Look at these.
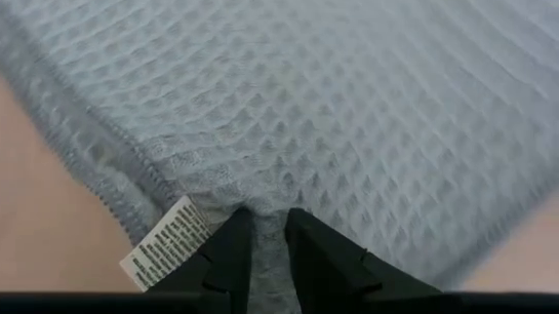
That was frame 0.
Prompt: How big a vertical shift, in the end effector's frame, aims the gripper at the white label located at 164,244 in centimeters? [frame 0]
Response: 0.9 centimeters down

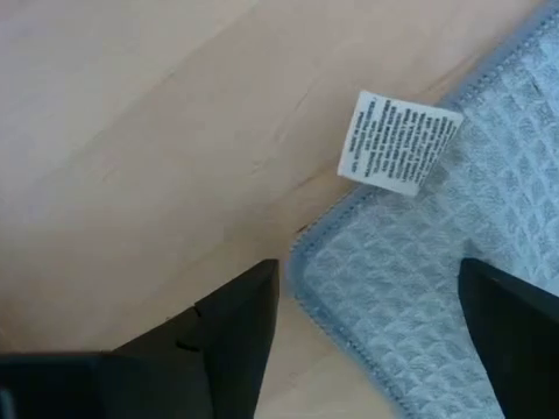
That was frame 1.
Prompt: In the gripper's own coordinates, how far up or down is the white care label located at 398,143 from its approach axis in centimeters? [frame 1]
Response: 3.8 centimeters up

